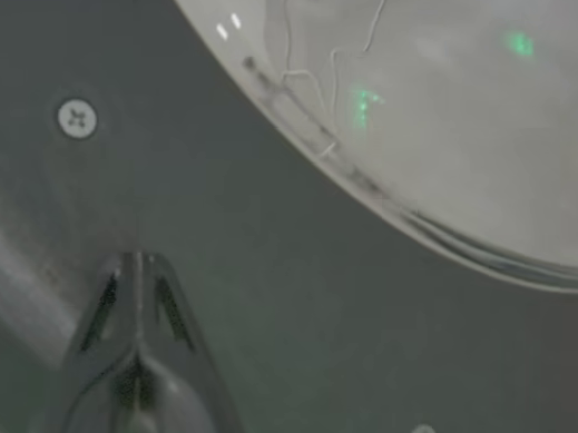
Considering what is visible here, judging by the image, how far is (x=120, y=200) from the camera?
0.118 metres

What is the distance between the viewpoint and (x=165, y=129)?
0.128 meters

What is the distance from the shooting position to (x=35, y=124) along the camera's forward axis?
0.363 ft

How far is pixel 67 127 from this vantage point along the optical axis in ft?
0.375

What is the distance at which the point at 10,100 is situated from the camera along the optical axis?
4.28 inches

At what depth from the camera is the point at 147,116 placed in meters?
0.126

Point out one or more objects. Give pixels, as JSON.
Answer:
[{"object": "glass bowl", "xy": [532, 32]}]

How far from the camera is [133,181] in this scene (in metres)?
0.121
